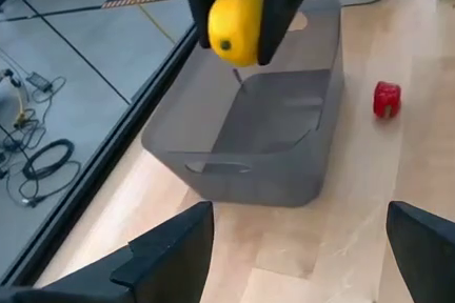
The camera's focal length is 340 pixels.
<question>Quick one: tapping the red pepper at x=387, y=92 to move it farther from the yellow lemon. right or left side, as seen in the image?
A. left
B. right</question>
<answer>A</answer>
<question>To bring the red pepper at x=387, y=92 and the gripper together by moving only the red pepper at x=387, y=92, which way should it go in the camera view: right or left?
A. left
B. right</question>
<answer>A</answer>
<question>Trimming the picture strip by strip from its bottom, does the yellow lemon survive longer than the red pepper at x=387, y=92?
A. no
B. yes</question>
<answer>B</answer>
